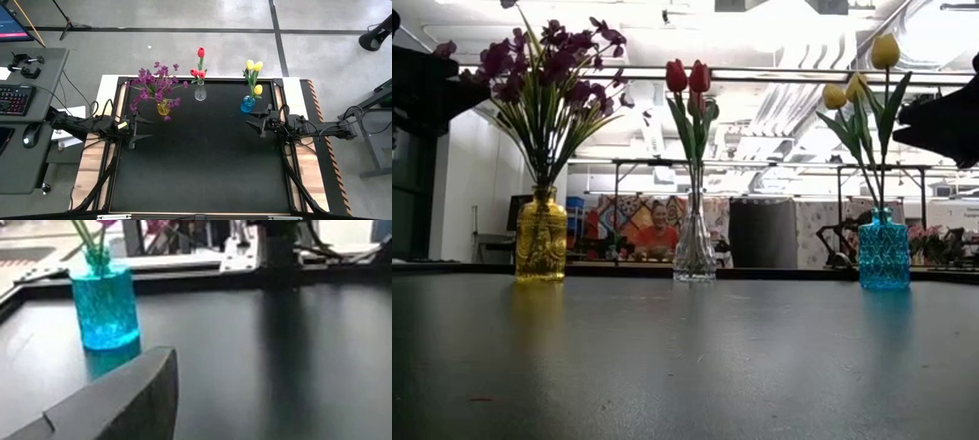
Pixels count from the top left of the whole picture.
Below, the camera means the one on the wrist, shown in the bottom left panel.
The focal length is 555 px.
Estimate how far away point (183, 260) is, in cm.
85.2
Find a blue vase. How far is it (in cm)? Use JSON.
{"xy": [104, 302], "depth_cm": 58.6}
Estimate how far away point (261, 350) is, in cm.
57.6
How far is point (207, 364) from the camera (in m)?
0.556
